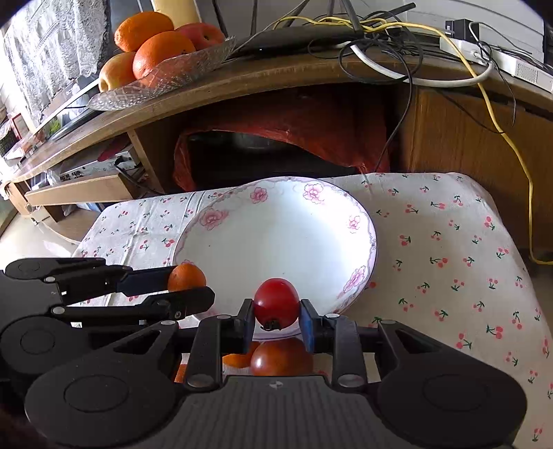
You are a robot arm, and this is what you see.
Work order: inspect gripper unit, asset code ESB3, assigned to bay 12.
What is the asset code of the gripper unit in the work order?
The asset code of the gripper unit is ESB3.
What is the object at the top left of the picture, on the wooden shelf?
It is a clear bowl filled with fruit.
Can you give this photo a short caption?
Gripper holding a small red tomato over a plate
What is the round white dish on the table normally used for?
It is normally used for serving or holding food.
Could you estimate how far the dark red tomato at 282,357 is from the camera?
The dark red tomato at 282,357 sits about 0.15 m away.
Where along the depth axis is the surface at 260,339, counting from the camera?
Looks like 0.16 m.
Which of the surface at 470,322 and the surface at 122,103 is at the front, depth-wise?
Should be the surface at 470,322.
